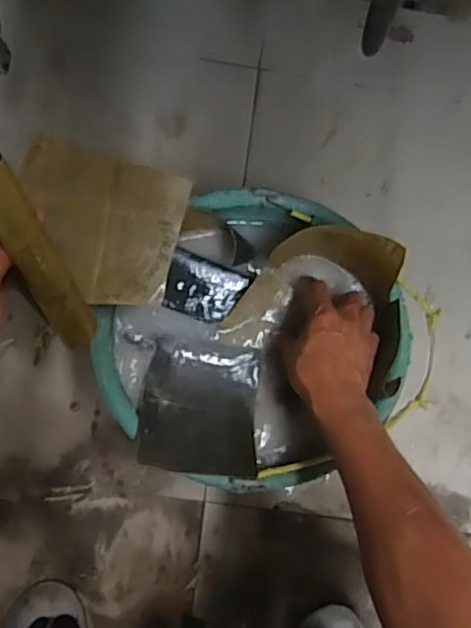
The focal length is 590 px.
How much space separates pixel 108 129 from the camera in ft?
2.637

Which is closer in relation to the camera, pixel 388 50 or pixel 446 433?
pixel 446 433

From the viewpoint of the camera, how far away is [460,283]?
823 mm

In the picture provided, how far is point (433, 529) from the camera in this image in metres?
0.410

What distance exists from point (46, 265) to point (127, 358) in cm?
21.0

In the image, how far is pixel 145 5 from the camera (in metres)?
0.828

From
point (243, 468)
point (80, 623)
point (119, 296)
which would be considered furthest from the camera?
point (80, 623)

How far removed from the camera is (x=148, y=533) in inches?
28.65

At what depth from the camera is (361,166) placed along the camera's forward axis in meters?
0.846

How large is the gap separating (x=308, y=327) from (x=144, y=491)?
0.341 meters

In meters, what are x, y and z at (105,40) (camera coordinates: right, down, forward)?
(-0.177, -0.370, 0.800)

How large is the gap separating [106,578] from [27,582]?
0.095 metres

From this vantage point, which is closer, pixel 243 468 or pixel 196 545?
pixel 243 468

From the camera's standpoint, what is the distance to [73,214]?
435 millimetres

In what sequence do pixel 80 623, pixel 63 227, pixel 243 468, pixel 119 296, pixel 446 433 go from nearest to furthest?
1. pixel 63 227
2. pixel 119 296
3. pixel 243 468
4. pixel 80 623
5. pixel 446 433

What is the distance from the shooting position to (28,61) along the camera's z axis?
31.54 inches

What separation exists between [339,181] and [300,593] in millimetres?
546

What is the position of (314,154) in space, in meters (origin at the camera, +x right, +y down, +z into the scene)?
(0.108, -0.222, 0.833)

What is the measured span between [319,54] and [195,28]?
178 mm

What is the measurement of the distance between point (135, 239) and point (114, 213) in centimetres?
3.2

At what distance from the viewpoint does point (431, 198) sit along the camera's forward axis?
2.768ft

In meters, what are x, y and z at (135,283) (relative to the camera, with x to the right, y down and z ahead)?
(-0.084, -0.025, 0.492)

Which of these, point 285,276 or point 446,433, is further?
point 446,433
